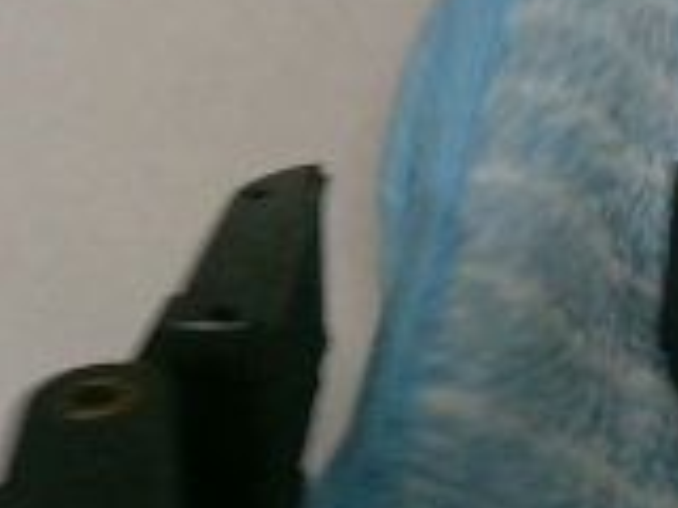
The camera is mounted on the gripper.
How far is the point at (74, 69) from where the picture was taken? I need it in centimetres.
18.7 cm

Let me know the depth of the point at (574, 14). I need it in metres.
0.124 m

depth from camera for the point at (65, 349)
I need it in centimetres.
16.3 cm

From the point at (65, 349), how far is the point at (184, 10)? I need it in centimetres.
7.0 cm

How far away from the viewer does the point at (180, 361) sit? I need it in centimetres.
7.3 cm

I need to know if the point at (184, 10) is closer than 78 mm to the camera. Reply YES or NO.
NO

